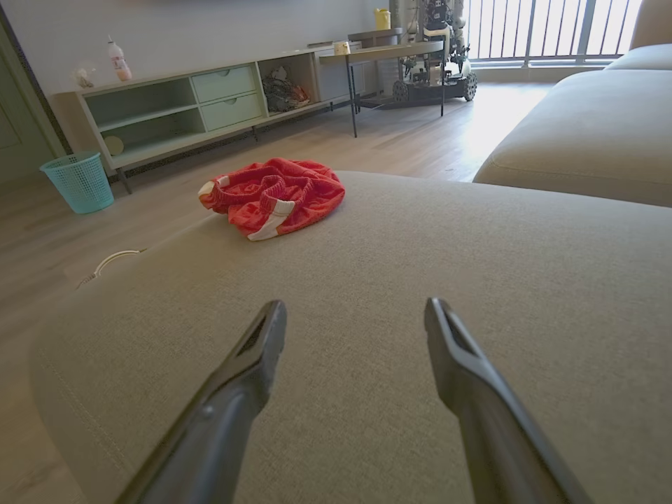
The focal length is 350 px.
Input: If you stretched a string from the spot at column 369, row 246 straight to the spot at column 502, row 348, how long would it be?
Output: 158 mm
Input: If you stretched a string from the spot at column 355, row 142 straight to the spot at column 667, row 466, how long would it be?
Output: 2151 mm
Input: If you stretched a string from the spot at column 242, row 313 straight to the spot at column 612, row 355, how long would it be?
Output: 258 mm
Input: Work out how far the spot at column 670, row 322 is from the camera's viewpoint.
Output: 204 mm
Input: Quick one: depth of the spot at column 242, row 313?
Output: 292 mm
